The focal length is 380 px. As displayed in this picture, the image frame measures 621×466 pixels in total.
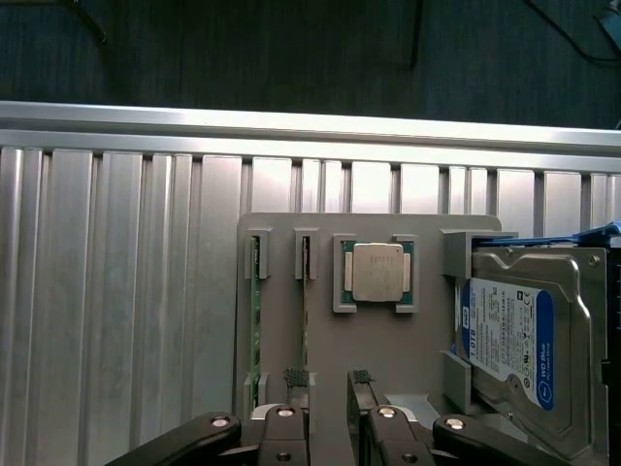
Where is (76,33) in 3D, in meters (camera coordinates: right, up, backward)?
(-0.707, 0.617, -1.142)

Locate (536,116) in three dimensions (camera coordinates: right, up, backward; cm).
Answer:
(72.2, 38.4, -120.7)

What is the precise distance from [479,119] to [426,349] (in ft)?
3.61

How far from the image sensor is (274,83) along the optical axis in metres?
1.16

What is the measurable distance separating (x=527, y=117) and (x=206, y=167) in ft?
4.04

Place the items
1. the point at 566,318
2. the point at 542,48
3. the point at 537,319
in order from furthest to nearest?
the point at 542,48
the point at 537,319
the point at 566,318

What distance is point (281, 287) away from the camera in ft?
0.97

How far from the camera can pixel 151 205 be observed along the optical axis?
30.4 cm

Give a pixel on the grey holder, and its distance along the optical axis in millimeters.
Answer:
(325, 335), 295 millimeters

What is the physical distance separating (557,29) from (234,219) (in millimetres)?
1425

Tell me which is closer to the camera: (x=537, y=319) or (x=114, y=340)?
(x=537, y=319)

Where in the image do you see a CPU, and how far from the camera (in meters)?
(378,272), 0.285 meters

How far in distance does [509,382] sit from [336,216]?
0.16m

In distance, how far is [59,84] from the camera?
1.13m

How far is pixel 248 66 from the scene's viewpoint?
1.16m

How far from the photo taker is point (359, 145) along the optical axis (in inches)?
12.30

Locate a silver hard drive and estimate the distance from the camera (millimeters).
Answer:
(514,341), 214 millimeters

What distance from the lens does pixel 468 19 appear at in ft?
3.96

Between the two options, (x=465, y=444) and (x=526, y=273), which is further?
(x=526, y=273)

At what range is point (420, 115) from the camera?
118.3 cm
